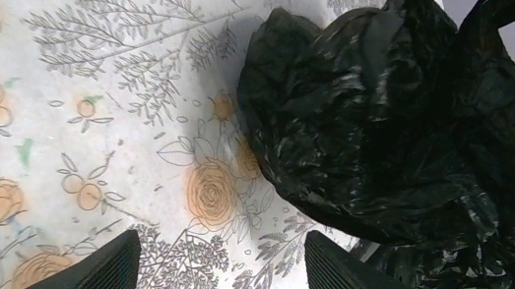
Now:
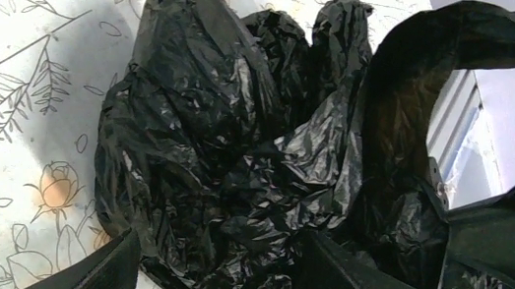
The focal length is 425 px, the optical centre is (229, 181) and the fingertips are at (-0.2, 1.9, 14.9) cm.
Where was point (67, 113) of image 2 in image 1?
[232, 63]
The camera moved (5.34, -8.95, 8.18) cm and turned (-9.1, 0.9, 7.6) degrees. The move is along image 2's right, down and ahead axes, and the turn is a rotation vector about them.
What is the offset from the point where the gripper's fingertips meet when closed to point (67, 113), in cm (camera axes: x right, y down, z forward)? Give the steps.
In image 1: (232, 63)
Lens distortion: small
Without the rotation = (232, 63) rotated by (9.1, -0.9, -7.6) degrees = (204, -12)
Disparity in x = 204 - 67 = 137 px
Pixels from centre = 204 - 229 = -25 px
Depth = (focal length * move right - pixels from centre * move ahead) / disparity = (425 * 5.34 - (-25) * 8.18) / 137 = (2269.5 - (-204.5)) / 137 = 2474 / 137 = 18.1 cm
Right of the camera = (x - centre x) * depth / focal length = (67 - 229) * 18.1 / 425 = -6.9 cm
Down from the camera = (y - centre y) * depth / focal length = (113 - 181) * 18.1 / 425 = -2.9 cm
From the fingertips = (right, down, depth) - fingertips = (-6.9, -2.9, 18.1) - (-0.2, 1.9, 14.9) = (-6.7, -4.8, 3.2) cm
Would the fingertips close on that exact spot? no
